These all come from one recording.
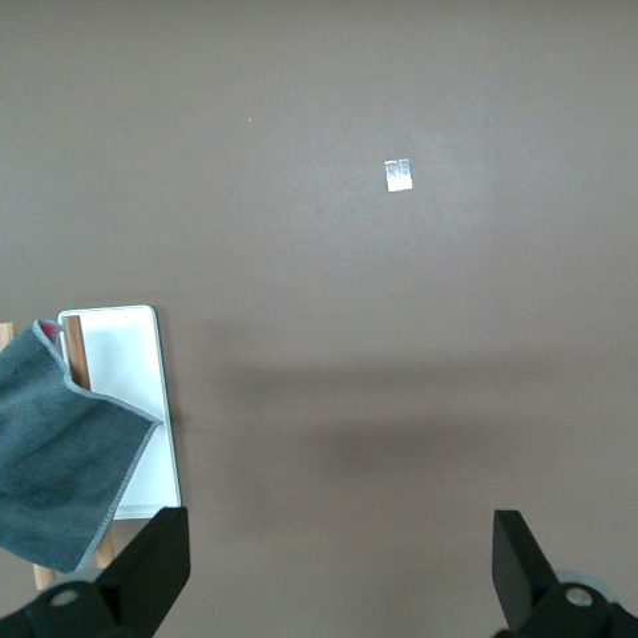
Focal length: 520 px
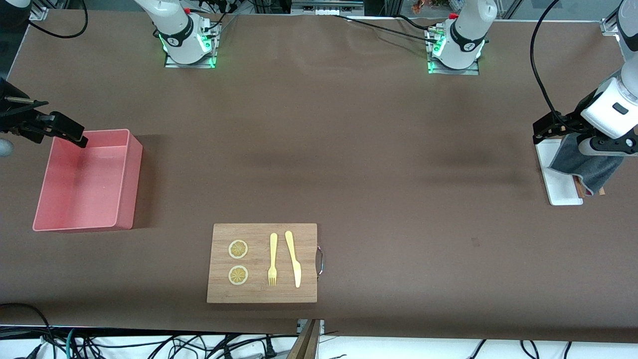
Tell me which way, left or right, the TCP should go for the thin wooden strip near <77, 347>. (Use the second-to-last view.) left
